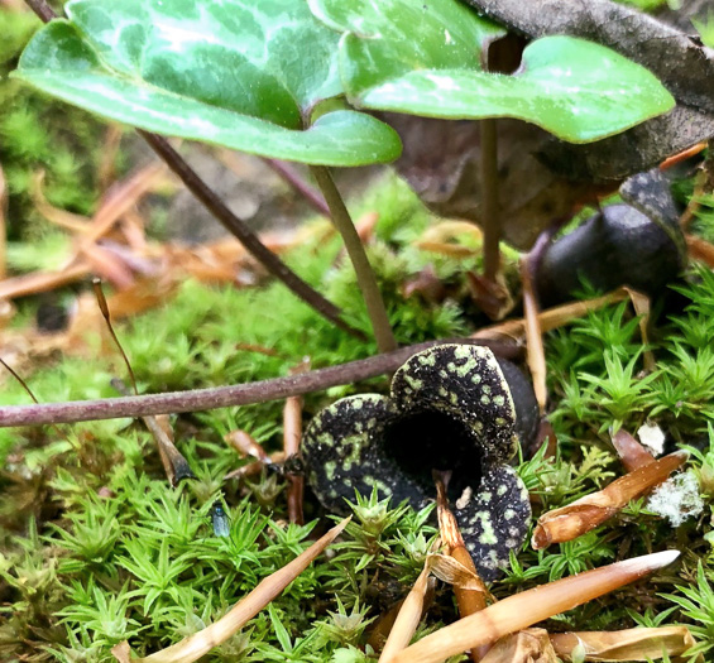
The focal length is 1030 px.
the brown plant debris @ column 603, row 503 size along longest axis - 19mm
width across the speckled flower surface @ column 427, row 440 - 26mm
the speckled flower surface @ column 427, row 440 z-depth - 126mm
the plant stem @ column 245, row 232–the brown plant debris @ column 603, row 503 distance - 60mm
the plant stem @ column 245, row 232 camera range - 140mm
